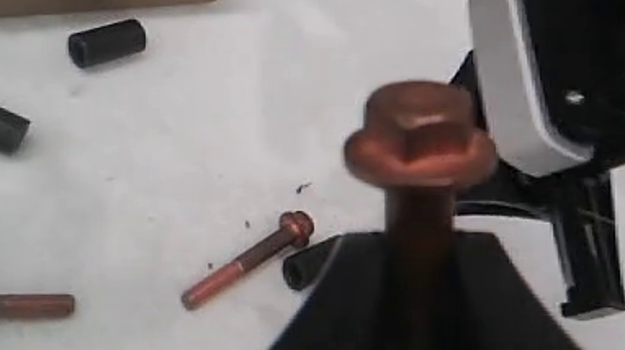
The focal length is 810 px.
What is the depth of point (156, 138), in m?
0.400
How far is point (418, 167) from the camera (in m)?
0.099
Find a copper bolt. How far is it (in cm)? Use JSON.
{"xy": [296, 224], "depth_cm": 40.2}
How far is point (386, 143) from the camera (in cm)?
10.1
